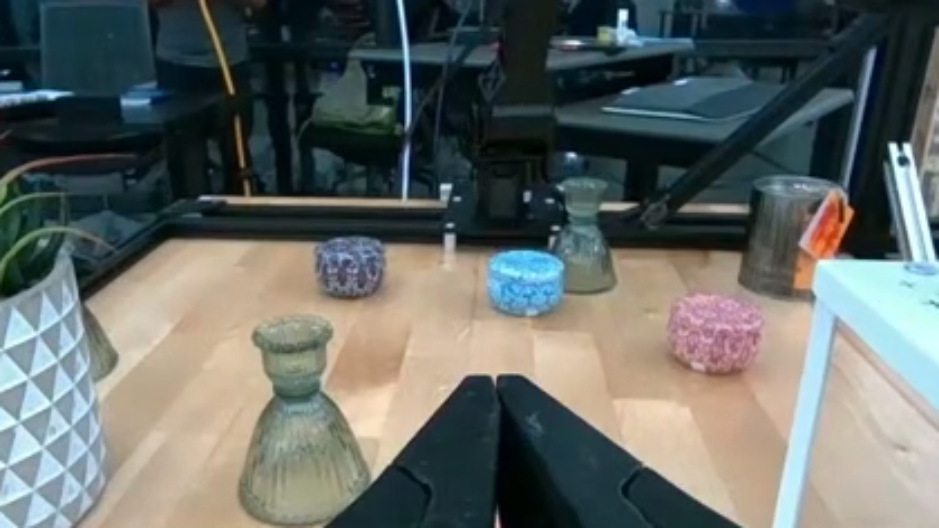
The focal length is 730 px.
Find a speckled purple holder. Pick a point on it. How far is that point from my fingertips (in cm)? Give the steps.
Where the fingertips would meet: pixel (490, 407), depth: about 11.0 cm
Speckled purple holder: pixel (349, 253), depth: about 63.1 cm
Ahead = object depth - fingertip depth = 63.1 - 11.0 = 52.1 cm
Right of the fingertips: about -7.3 cm
Down from the fingertips: about -4.3 cm
Straight-line distance = sqrt(ahead^2 + right^2 + down^2) = sqrt(52.1^2 + (-7.3)^2 + (-4.3)^2) = 52.8 cm
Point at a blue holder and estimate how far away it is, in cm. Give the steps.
Position in the image: (522, 283)
Edge pixels: (488, 284), (562, 284)
Span in the image = 562 - 488 = 74 px
Real span: about 6.0 cm
Distance from the camera = focal length * real span / span in the image = 730 * 6.0 / 74 = 59.2 cm
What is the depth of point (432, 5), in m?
3.024
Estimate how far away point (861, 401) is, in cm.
47.3
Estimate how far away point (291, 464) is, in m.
0.357
